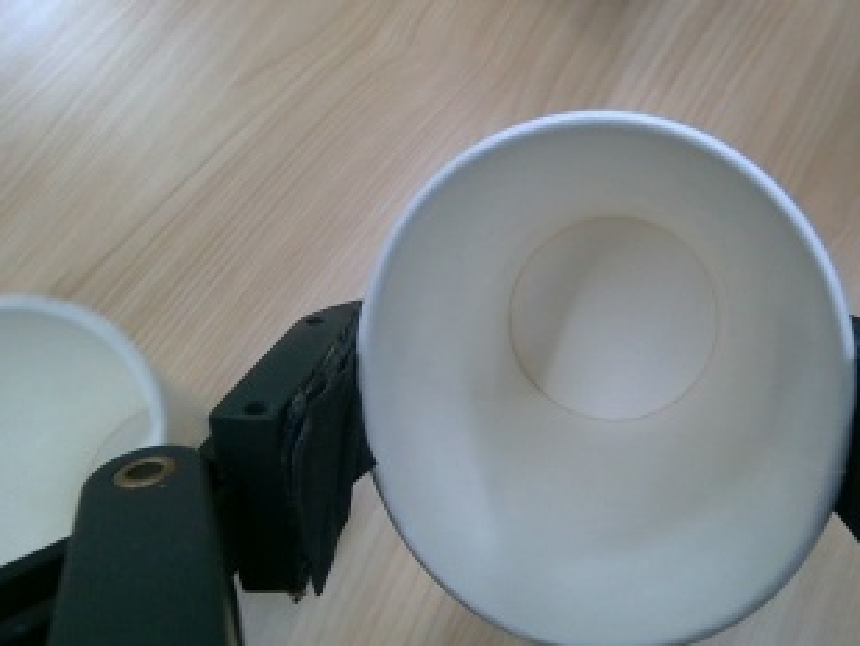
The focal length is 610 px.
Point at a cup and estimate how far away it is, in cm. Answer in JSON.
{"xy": [608, 377], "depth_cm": 13.1}
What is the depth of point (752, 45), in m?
0.258
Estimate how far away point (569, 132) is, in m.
0.084
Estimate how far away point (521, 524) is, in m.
0.096
